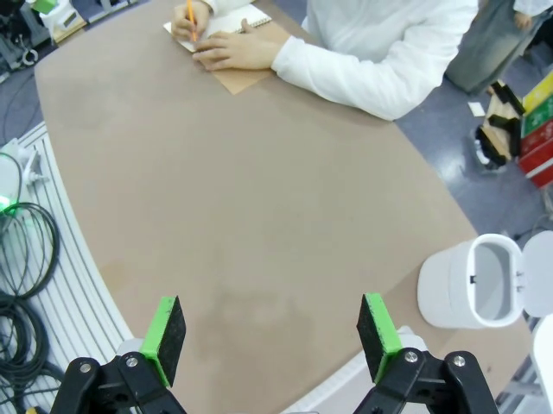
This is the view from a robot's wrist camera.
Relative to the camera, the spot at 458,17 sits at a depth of 41.9 centimeters.
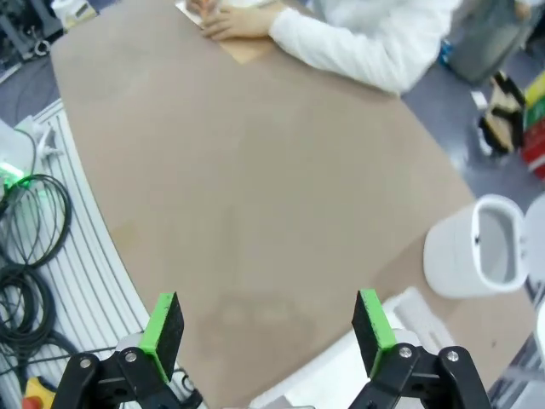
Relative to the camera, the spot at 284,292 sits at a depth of 44.8 centimeters.
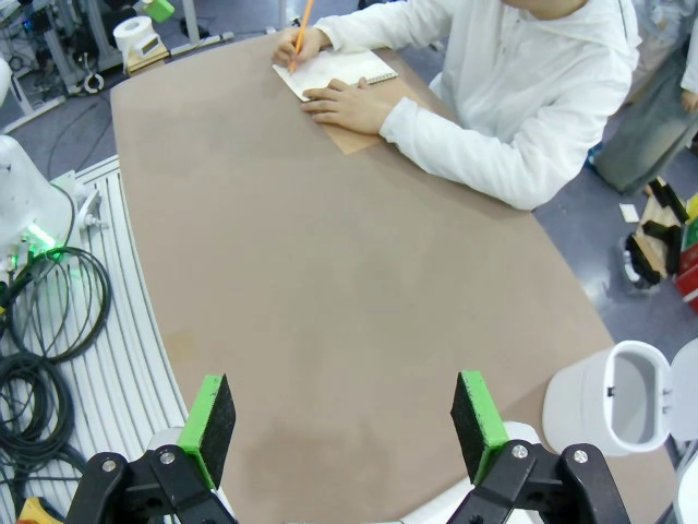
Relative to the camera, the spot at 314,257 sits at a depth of 54.1 centimeters.
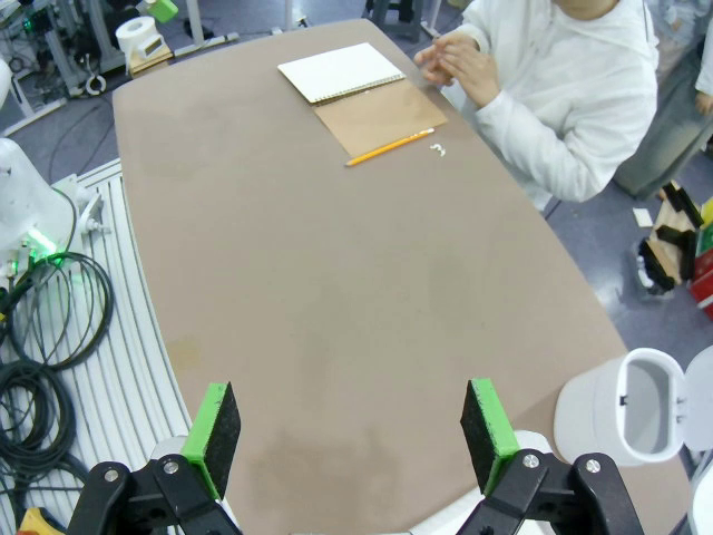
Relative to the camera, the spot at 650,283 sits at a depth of 157.6 centimeters.
